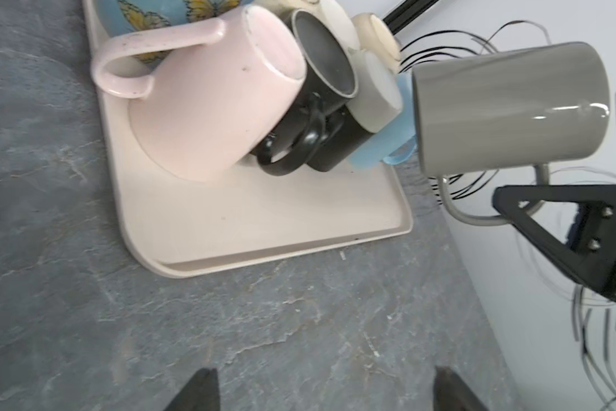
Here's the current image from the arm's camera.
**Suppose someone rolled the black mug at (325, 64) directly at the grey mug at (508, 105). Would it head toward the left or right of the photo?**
Right

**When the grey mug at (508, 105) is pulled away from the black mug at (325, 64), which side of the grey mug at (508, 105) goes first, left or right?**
Right

